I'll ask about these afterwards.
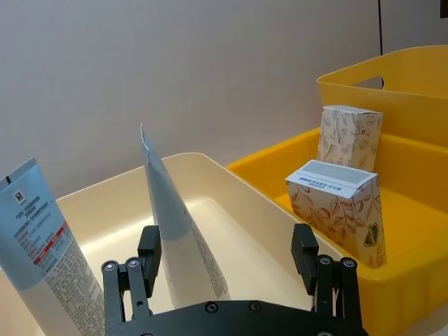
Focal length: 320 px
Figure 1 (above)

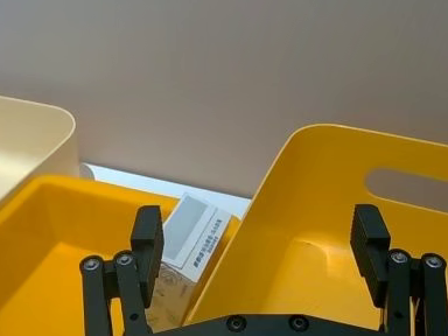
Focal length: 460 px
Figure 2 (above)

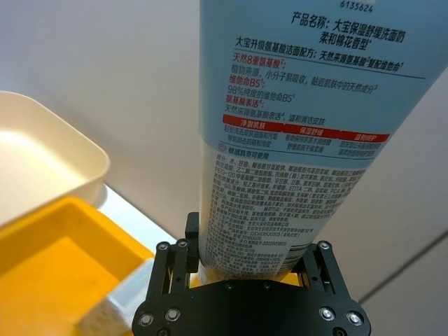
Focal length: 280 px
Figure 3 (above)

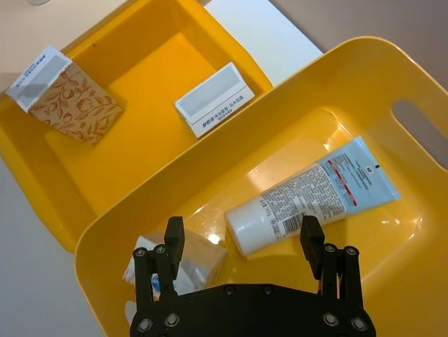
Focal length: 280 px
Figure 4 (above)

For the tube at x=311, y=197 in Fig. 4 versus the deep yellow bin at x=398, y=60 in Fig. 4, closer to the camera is the deep yellow bin.
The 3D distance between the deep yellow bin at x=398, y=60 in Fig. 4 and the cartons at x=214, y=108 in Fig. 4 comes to 149 millimetres.
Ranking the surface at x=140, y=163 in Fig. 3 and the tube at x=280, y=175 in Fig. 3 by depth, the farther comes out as the surface at x=140, y=163 in Fig. 3.
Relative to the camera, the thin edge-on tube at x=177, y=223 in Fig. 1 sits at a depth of 207 millimetres.
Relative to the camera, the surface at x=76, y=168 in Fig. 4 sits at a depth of 338 millimetres.
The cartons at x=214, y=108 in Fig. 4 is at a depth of 234 millimetres.
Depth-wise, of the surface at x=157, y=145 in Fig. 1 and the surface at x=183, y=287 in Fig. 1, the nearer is the surface at x=183, y=287 in Fig. 1.
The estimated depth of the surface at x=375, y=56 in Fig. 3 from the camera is 70 millimetres.
